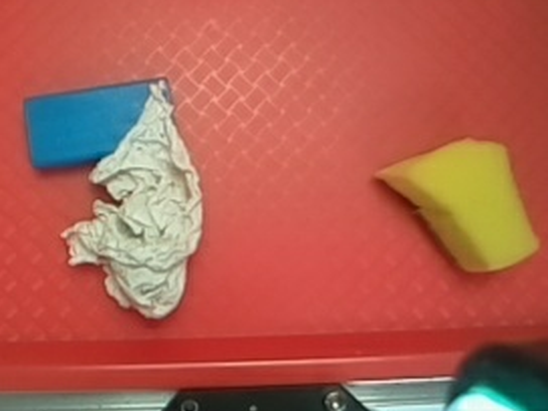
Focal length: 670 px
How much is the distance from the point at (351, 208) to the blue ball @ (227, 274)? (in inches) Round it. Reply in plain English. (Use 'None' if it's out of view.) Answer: None
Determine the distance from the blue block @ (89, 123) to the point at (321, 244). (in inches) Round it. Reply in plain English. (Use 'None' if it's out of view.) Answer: Between the blue block @ (89, 123) and the point at (321, 244), the distance is 4 inches.
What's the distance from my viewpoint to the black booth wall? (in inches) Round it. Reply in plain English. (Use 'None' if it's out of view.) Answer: None
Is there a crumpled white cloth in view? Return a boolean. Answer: True
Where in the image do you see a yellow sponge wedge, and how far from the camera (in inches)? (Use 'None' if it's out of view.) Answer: (470, 204), 11 inches
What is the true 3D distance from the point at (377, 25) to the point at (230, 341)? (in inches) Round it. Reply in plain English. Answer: Straight-line distance, the point at (377, 25) to the point at (230, 341): 6 inches.
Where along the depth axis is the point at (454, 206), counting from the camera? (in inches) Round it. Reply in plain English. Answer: The depth of the point at (454, 206) is 11 inches.
